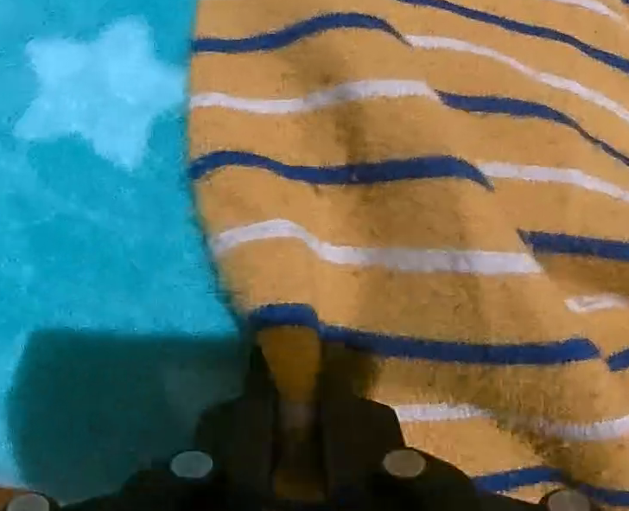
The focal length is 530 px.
Q: what is distance between point column 473, row 0 and point column 219, row 477
(in cm) Answer in JSON.
A: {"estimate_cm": 16.2}
Q: Point column 499, row 0 closer than 39 centimeters to the lens? Answer in JSON.
A: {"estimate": true}
Q: Based on this photo, what's the distance between point column 499, row 0 and point column 161, row 442 in cm? Answer in JSON.
A: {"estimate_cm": 17.4}
Q: How much distance separates the camera from point column 66, row 435 in cm? Answer in JSON.
A: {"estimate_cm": 12.5}
Q: How far does point column 161, row 442 lie from the point of view of this shot in cm? Answer in JSON.
A: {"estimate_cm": 12.7}
